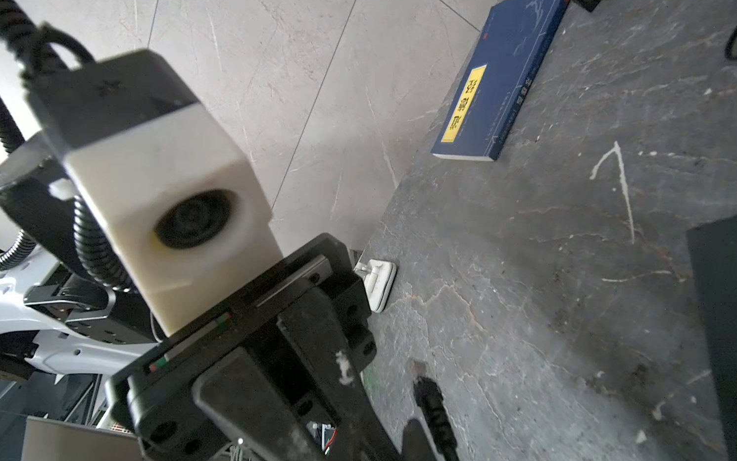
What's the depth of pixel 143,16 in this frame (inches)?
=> Approx. 20.7 inches.
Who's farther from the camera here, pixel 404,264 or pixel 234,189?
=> Pixel 404,264.
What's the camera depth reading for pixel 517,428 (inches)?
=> Approx. 7.7 inches.
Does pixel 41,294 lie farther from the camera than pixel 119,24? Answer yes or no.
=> No.
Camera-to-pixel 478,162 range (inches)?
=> Approx. 14.1 inches.
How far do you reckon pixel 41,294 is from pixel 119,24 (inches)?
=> Approx. 19.2 inches.
